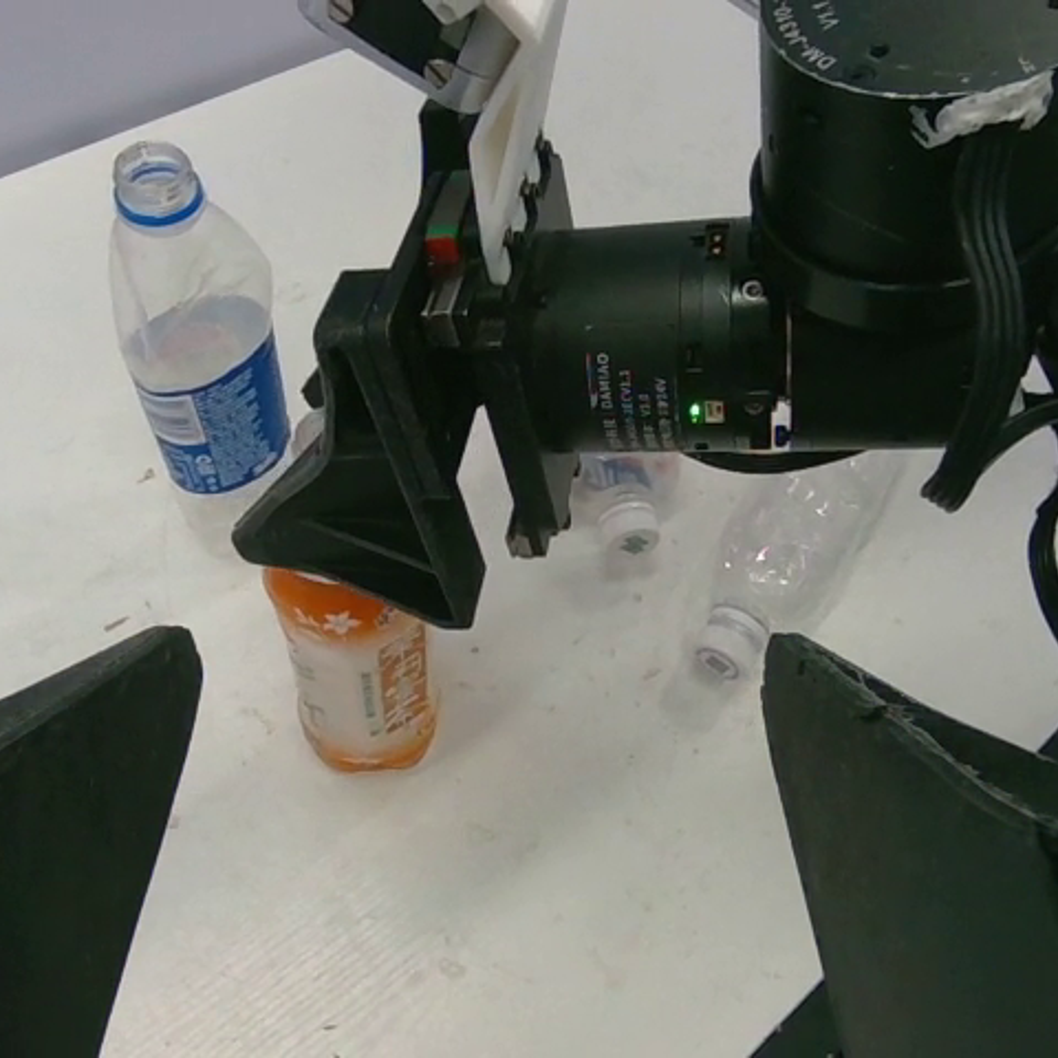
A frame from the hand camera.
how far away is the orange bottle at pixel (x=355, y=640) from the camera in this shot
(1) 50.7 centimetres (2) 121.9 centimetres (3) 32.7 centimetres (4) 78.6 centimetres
(3) 32.7 centimetres
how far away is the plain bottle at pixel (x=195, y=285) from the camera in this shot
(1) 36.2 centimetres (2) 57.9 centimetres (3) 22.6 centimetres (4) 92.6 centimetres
(1) 36.2 centimetres
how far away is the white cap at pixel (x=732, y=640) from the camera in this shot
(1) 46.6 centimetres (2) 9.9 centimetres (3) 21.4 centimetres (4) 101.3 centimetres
(1) 46.6 centimetres
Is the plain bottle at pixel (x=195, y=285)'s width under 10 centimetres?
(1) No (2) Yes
(2) Yes
